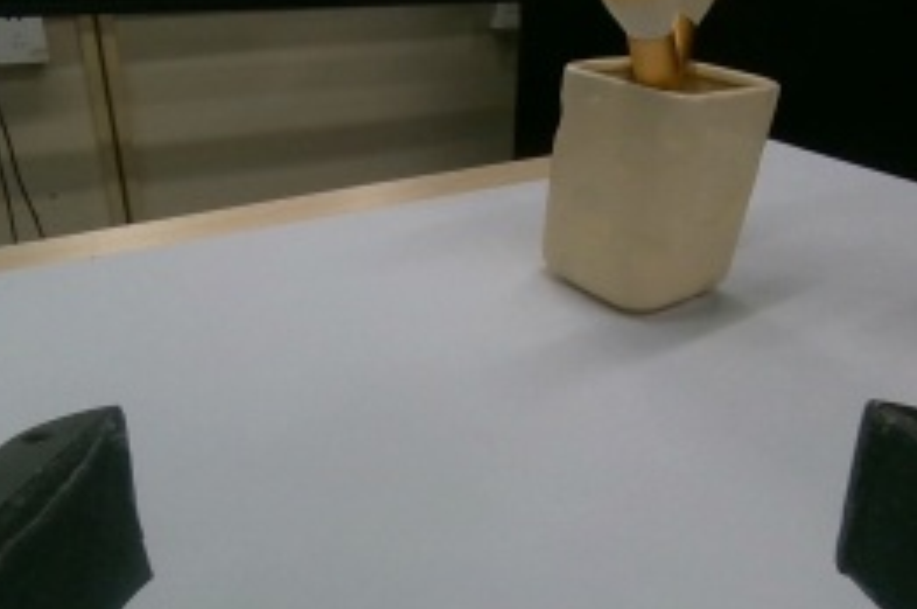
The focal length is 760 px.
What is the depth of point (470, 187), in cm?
60.4
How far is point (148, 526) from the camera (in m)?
0.246
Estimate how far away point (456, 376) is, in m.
0.329
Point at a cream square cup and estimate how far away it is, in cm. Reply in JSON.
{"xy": [656, 180], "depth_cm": 34.2}
